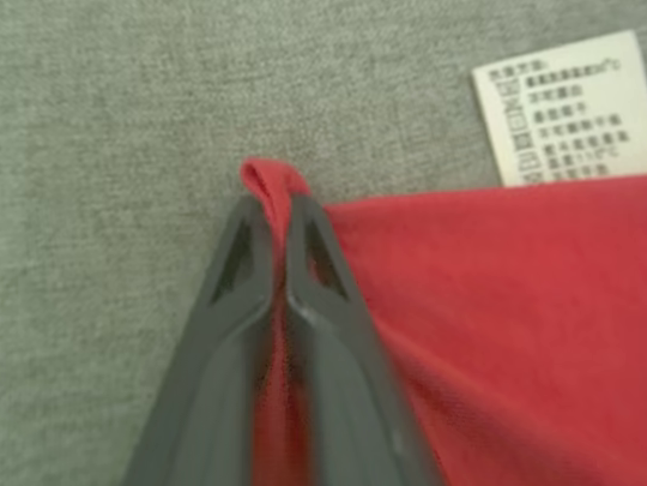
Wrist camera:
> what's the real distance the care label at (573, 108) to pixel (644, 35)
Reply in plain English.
Roughly 21 mm.
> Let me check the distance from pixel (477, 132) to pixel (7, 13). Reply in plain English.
I get 83 mm.
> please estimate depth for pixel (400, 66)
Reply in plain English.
The depth is 99 mm.
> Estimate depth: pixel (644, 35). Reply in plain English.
Around 106 mm.
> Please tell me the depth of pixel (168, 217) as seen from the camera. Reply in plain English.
87 mm or so.
